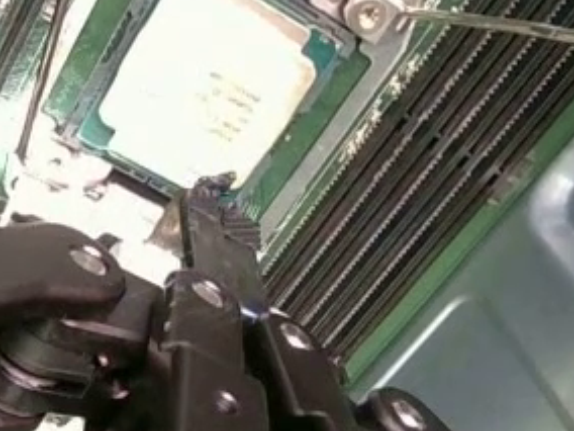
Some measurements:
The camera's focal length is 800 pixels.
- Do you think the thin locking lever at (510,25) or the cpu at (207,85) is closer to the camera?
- the thin locking lever
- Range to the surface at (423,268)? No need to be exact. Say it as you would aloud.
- twenty-three centimetres
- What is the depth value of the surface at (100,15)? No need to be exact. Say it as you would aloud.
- nineteen centimetres
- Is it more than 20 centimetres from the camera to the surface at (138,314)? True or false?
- false
